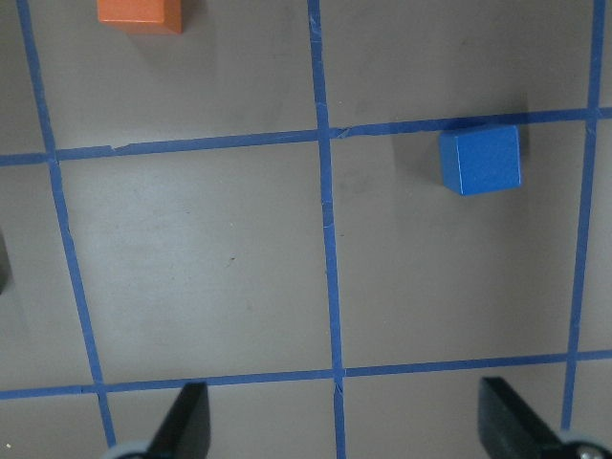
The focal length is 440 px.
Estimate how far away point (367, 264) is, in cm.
42.1
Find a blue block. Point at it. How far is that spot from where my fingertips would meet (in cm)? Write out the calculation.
Where the fingertips would meet: pixel (340, 389), depth ≈ 16.0 cm
Blue block: pixel (479, 157), depth ≈ 34.6 cm
Forward = object depth - fingertip depth = 34.6 - 16.0 = 18.6 cm
Right of the fingertips ≈ 12.2 cm
Down from the fingertips ≈ -11.4 cm
Straight-line distance = sqrt(forward^2 + right^2 + down^2) = sqrt(18.6^2 + 12.2^2 + (-11.4)^2) = 25.0 cm
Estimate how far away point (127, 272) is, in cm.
42.4
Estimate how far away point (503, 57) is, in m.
0.375
